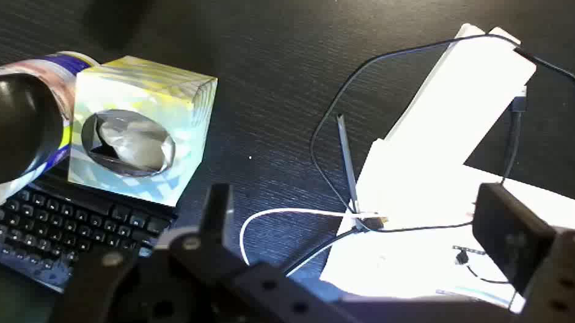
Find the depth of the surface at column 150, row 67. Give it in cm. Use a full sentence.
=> Seen from the camera, the surface at column 150, row 67 lies at a depth of 49.9 cm.
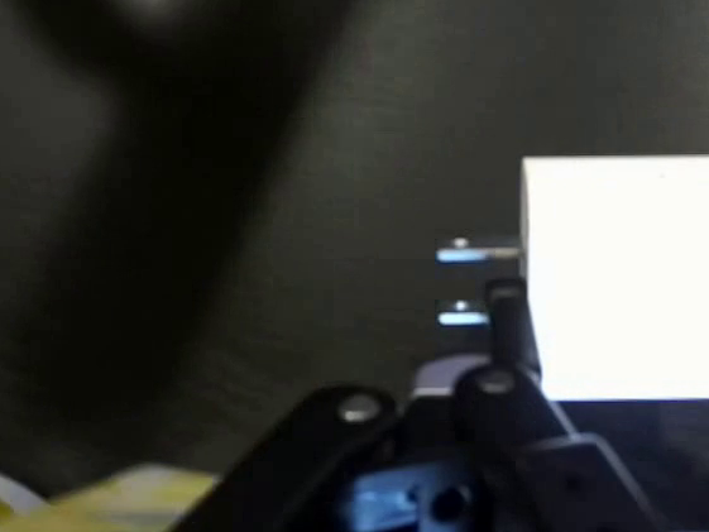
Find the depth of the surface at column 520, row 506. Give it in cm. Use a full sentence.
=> Seen from the camera, the surface at column 520, row 506 lies at a depth of 9.4 cm.
